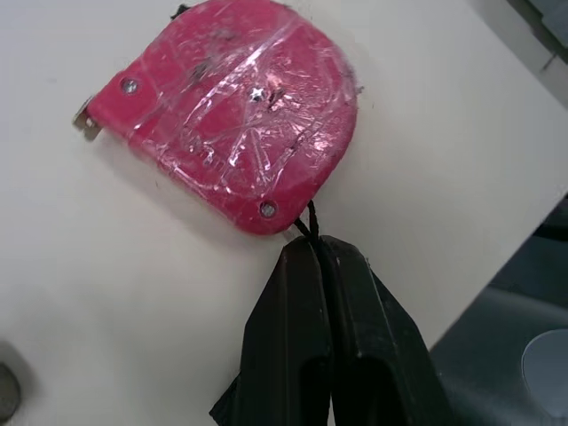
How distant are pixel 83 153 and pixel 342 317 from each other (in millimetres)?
82

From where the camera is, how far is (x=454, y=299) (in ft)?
0.35

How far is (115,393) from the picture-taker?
9.1 centimetres

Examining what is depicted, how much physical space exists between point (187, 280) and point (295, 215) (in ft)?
0.12

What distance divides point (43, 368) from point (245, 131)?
0.08 metres

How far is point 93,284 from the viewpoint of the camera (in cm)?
9.3

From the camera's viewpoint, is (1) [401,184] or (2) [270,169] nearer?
(2) [270,169]

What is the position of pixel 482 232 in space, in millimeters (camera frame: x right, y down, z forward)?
(63, 7, 111)

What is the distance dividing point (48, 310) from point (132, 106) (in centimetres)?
5.8

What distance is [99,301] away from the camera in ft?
0.30

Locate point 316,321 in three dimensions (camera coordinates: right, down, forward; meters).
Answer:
(0.005, 0.019, 0.062)

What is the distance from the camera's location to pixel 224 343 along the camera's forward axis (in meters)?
0.10

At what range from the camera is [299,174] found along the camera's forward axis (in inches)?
3.36

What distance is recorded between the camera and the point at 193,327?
95 mm

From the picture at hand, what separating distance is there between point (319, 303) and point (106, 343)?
0.206 feet

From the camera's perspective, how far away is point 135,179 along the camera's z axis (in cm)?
9.7

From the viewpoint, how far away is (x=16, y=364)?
0.293ft

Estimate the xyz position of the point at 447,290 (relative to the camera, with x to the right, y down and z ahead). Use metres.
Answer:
(0.050, 0.024, 0.108)

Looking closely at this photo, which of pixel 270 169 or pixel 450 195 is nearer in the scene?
pixel 270 169

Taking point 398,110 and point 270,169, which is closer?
point 270,169

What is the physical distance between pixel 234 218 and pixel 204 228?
1.7 cm
